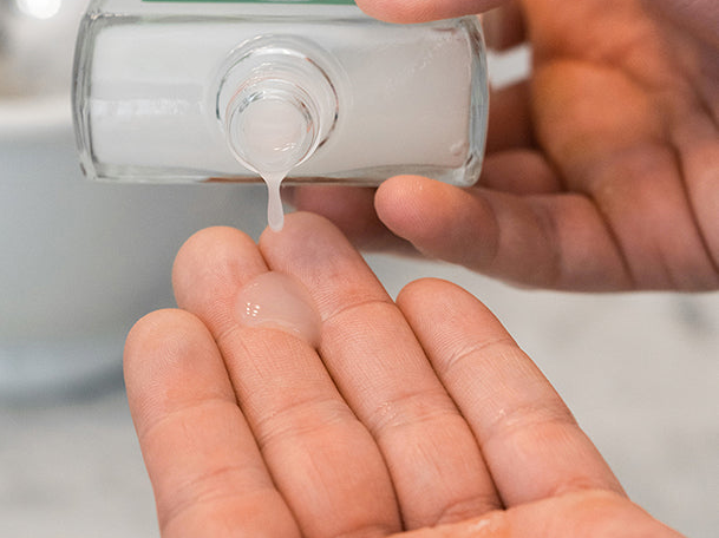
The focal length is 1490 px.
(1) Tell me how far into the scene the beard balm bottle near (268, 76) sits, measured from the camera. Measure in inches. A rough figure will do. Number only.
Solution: 8
